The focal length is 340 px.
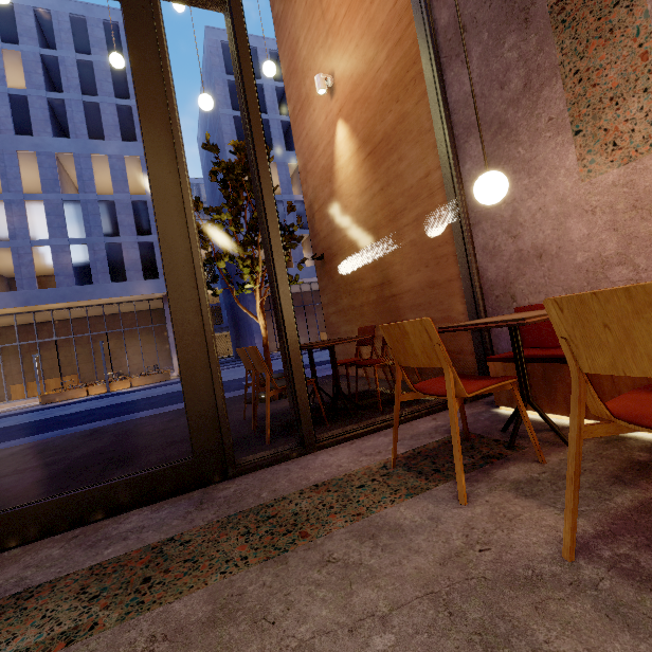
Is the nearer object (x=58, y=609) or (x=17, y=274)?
(x=58, y=609)

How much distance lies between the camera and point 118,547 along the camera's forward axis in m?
1.66

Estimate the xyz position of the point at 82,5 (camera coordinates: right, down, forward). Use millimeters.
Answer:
(-17137, -22493, 23570)

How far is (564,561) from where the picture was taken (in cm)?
111

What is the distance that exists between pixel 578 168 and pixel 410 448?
2315mm

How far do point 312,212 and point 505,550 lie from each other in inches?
251

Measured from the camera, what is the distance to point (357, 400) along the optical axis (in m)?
3.85

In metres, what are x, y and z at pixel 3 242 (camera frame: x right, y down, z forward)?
(-19.99, -5.16, 20.90)

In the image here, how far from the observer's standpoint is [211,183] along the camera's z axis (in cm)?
3629

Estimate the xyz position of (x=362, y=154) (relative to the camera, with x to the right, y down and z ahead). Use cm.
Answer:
(52, -247, 484)

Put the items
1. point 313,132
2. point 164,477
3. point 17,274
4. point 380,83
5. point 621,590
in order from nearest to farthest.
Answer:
1. point 621,590
2. point 164,477
3. point 380,83
4. point 313,132
5. point 17,274

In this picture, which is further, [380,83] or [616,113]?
[380,83]

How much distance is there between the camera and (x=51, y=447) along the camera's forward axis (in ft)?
14.4

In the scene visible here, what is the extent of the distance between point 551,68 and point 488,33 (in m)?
0.77

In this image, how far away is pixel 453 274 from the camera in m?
3.64

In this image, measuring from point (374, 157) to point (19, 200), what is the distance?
87.6ft

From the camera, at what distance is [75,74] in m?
23.1

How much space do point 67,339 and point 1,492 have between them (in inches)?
1243

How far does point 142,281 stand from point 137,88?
24344 millimetres

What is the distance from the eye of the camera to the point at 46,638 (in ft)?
3.79

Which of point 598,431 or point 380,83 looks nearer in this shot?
point 598,431

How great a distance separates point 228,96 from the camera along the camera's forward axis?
2713cm

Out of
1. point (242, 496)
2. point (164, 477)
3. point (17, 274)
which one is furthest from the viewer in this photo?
point (17, 274)
